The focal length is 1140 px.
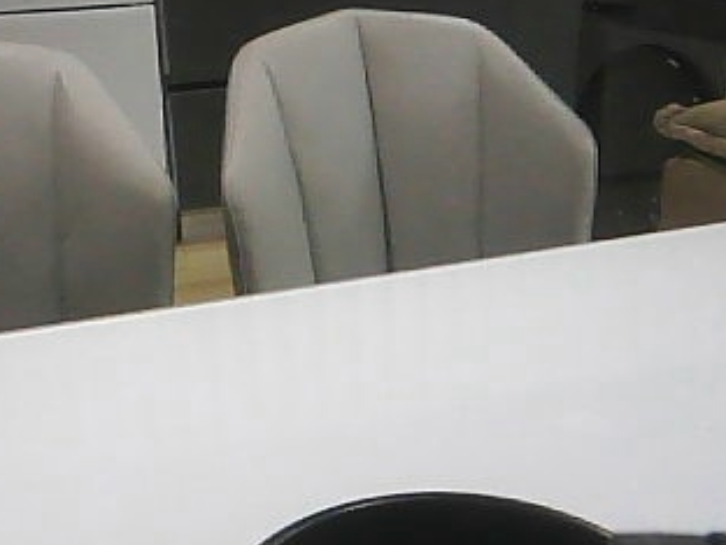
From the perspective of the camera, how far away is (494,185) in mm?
1450

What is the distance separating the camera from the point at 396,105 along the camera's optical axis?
145.2cm

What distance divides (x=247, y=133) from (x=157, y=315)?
44.9cm

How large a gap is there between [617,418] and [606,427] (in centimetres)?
1.5

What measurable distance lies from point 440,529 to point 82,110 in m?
0.948

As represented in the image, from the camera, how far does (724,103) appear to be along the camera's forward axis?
1921 mm

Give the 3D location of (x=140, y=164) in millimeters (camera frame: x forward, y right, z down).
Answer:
(1279, -251, -122)

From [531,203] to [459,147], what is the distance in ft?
0.375

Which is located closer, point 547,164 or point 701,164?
point 547,164

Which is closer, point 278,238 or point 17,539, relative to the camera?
point 17,539

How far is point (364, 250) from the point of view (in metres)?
1.450

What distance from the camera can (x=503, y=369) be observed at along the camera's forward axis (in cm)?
81.4

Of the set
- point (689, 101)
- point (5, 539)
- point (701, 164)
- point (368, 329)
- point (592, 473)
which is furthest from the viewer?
point (689, 101)

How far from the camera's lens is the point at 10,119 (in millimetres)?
1301

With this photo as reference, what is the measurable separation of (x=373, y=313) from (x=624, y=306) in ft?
0.645

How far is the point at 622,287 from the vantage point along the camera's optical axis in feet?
3.164

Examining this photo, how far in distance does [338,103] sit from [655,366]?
27.93 inches

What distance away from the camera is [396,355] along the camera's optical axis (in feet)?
2.747

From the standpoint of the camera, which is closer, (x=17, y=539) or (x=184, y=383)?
(x=17, y=539)

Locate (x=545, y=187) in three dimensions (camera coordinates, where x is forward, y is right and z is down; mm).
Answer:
(1424, 221, -103)

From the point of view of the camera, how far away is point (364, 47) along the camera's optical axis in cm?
145.6

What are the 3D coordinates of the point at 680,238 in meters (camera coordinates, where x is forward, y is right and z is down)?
(1.081, 0.289, -0.030)

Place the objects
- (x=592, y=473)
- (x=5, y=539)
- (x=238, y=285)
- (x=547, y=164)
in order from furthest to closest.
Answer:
(x=547, y=164)
(x=238, y=285)
(x=592, y=473)
(x=5, y=539)
